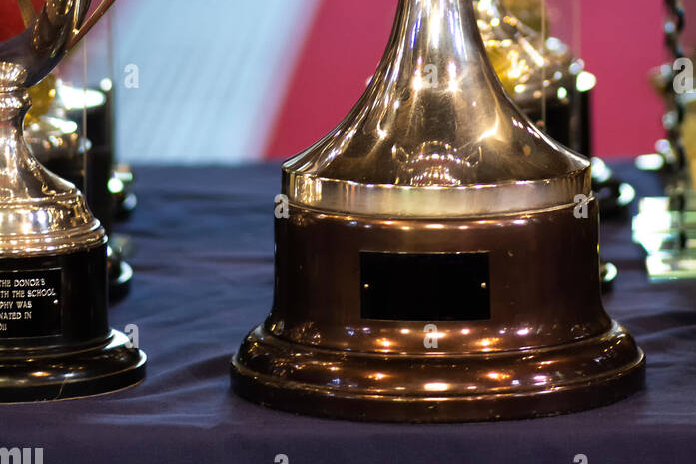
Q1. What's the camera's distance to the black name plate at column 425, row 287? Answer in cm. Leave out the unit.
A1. 135.8

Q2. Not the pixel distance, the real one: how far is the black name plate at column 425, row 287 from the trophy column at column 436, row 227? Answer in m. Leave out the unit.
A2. 0.024

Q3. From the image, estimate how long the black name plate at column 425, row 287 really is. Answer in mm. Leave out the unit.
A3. 50

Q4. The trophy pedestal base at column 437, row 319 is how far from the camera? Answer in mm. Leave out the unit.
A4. 1359

